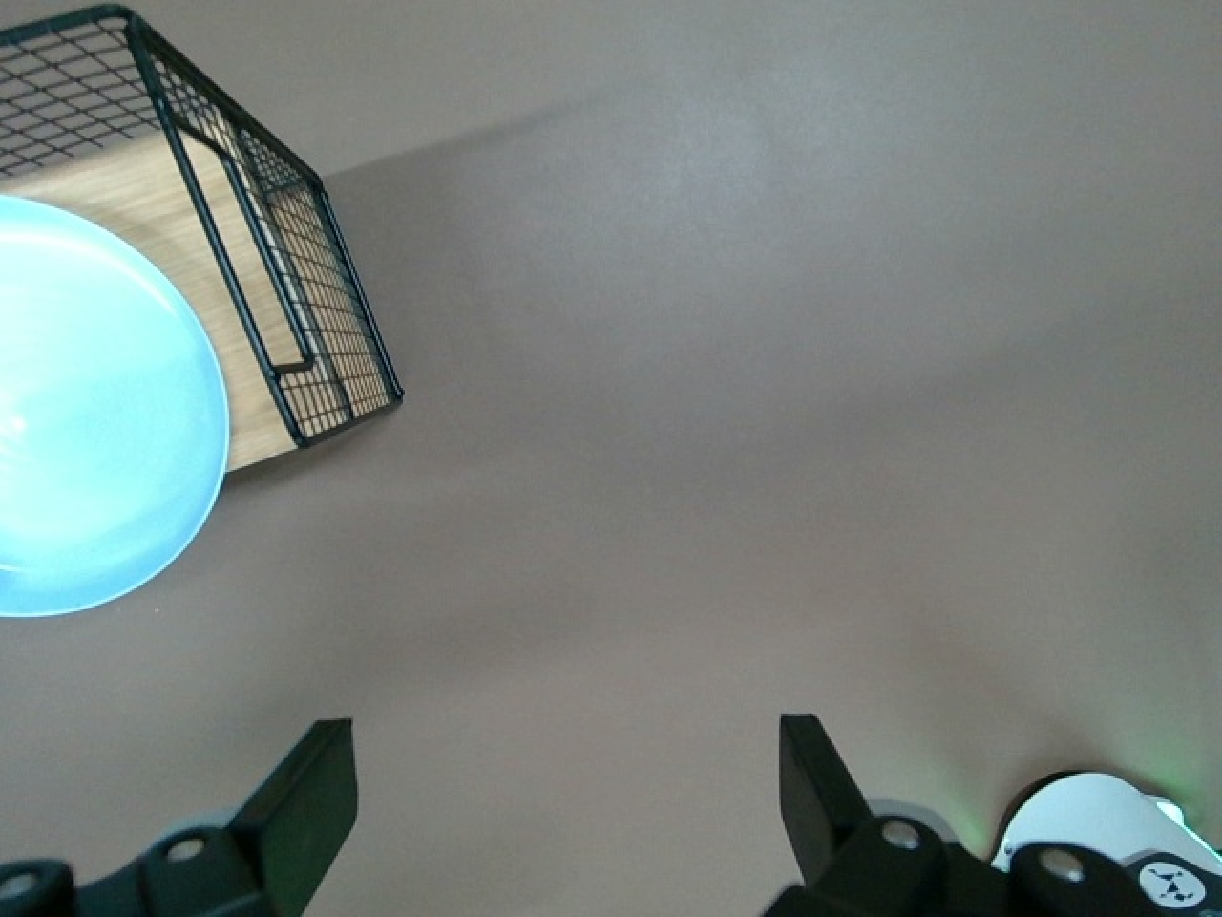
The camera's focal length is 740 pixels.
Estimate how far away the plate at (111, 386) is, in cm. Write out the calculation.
Real size ~ 16.3 cm
Edge pixels: (114, 235), (114, 598)
Size in the image = 598 - 235 = 363 px
Depth = focal length * real size / size in the image = 740 * 16.3 / 363 = 33.2 cm
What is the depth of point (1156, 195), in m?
0.551
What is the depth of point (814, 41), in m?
0.503
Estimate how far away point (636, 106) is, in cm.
49.6
